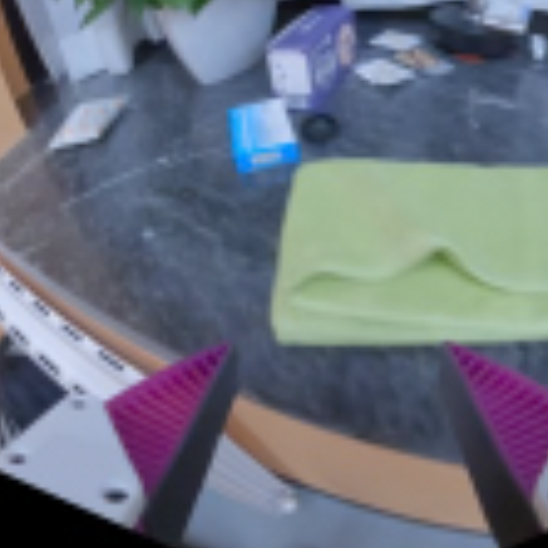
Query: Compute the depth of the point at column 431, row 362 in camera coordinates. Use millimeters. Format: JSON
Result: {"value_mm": 306}
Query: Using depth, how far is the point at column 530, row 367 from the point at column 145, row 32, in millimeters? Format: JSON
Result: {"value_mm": 922}
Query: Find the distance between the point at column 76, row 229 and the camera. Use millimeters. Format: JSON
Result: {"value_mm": 486}
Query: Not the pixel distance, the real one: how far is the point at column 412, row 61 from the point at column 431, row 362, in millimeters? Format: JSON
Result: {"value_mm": 506}
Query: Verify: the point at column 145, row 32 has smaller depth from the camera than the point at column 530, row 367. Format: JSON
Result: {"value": false}
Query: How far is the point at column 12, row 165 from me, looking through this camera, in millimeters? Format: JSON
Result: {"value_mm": 632}
